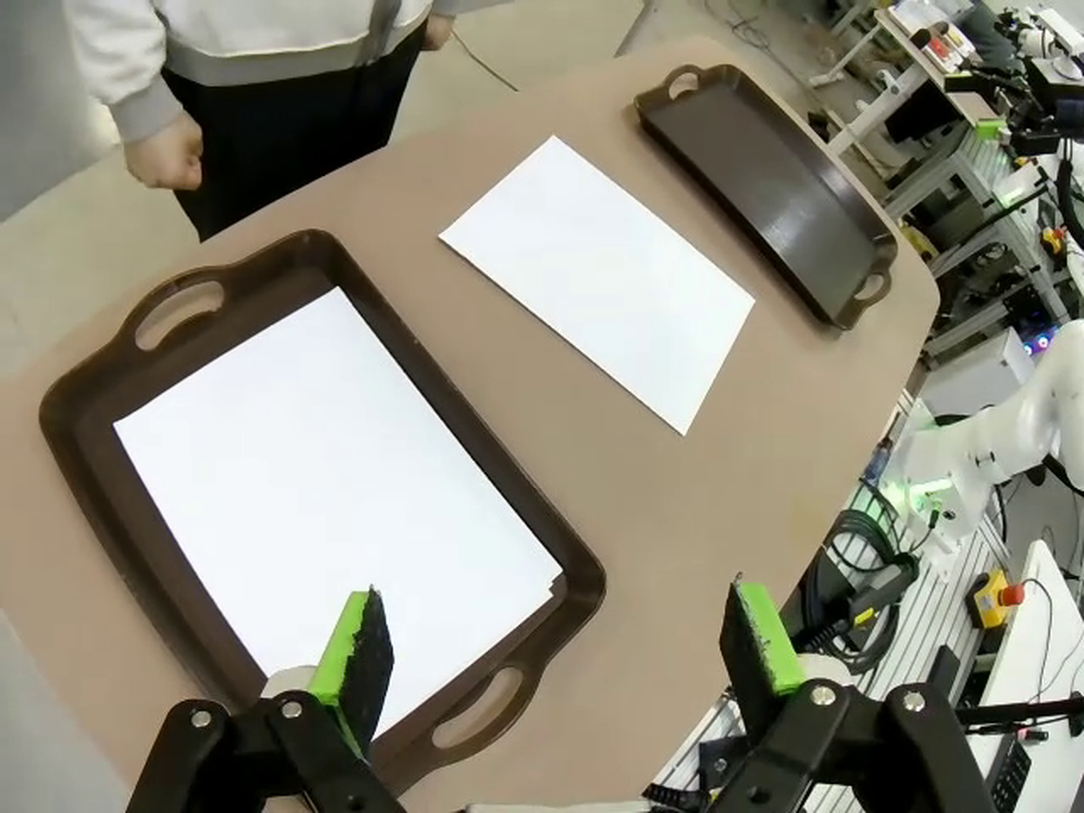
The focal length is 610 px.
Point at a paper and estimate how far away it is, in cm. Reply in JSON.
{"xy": [559, 236], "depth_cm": 59.5}
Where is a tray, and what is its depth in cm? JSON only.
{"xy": [773, 178], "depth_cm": 77.1}
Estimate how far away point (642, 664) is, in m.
0.49
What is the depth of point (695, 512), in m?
0.55
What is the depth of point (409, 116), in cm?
173.6
